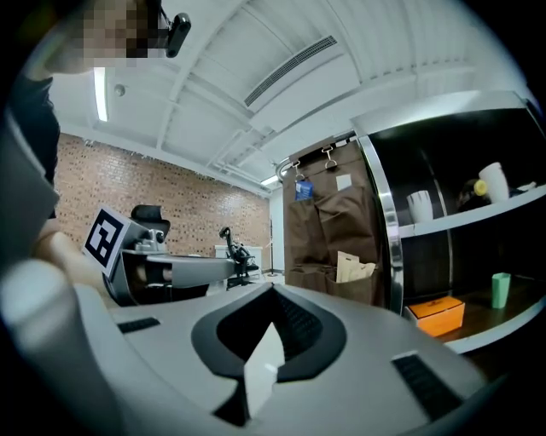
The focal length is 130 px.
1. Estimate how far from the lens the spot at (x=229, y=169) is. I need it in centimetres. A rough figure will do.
307 cm.
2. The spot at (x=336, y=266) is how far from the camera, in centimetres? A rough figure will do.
29 cm.
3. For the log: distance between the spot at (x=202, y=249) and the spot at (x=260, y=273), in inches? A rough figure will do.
60 in.
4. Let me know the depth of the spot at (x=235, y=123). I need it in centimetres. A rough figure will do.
201 cm.
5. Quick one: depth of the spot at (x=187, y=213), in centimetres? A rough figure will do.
244 cm.
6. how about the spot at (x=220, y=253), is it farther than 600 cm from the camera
No.
